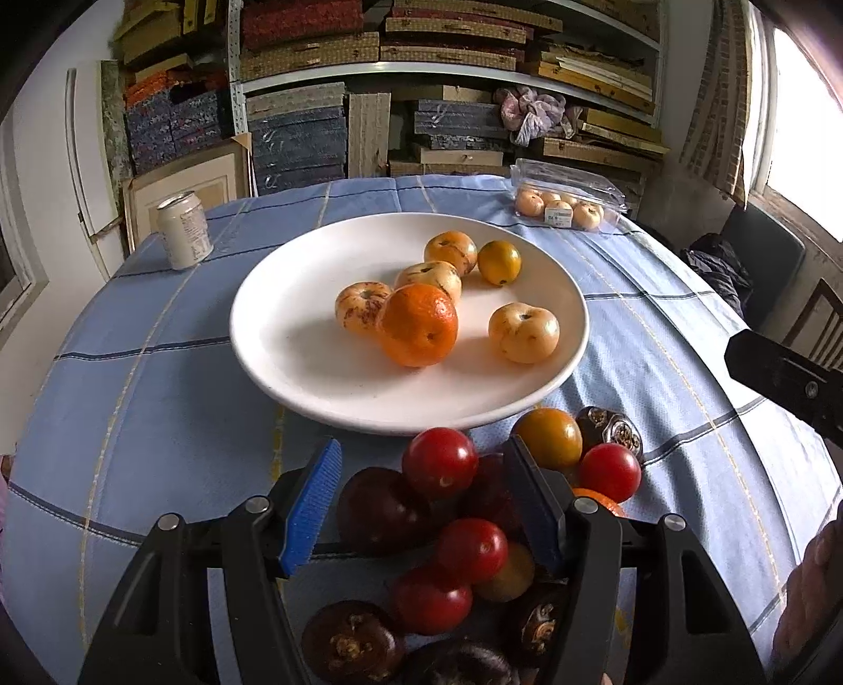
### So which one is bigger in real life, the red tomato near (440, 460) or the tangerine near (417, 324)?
The tangerine.

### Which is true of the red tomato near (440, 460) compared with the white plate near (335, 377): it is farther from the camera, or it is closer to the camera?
Closer.

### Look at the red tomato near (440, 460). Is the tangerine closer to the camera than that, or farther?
Farther.

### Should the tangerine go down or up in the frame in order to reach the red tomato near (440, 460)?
Down.

